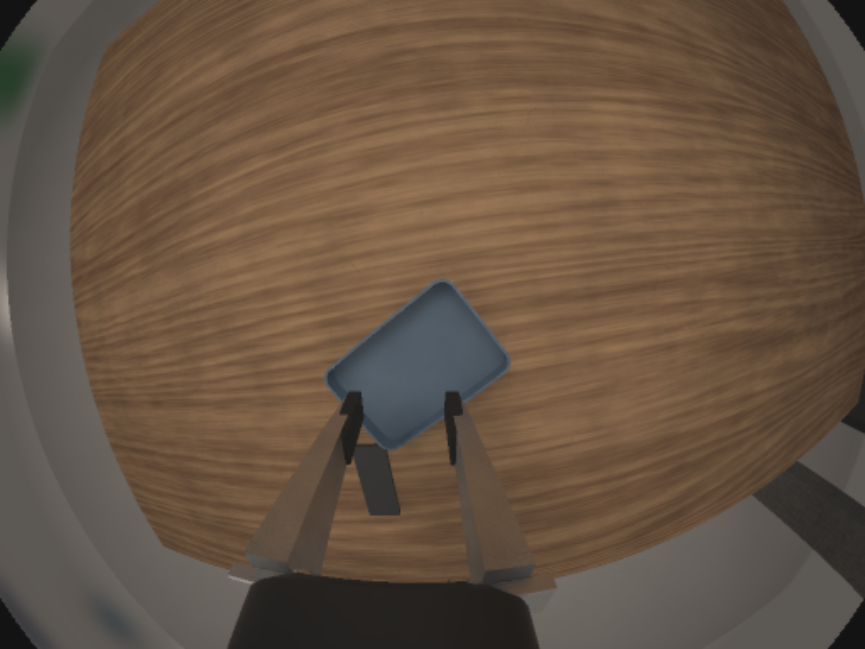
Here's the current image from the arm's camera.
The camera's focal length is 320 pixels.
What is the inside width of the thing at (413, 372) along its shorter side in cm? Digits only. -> 7.3
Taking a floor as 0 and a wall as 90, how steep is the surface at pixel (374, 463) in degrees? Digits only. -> 0
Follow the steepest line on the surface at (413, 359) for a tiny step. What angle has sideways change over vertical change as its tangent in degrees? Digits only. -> 90
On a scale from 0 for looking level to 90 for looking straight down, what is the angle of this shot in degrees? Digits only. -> 81
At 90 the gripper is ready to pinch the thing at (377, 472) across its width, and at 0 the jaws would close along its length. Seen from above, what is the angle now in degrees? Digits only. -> 83
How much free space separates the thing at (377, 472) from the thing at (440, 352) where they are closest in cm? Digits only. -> 0.4
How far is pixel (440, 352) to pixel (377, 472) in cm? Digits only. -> 11.2
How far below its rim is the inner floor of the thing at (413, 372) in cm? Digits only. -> 1.4
